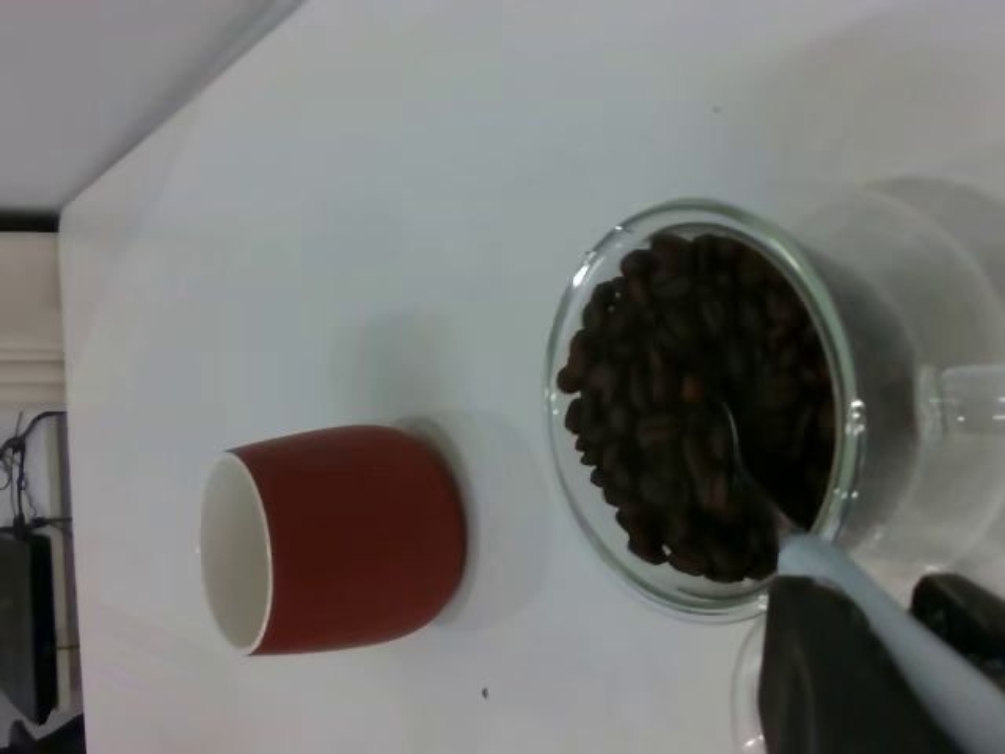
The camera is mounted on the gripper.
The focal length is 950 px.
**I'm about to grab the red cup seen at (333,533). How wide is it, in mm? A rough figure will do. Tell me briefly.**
The red cup seen at (333,533) is approximately 111mm in width.

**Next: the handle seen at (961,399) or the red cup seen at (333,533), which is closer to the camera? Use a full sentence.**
Between the handle seen at (961,399) and the red cup seen at (333,533), the one more in the foreground is the handle.

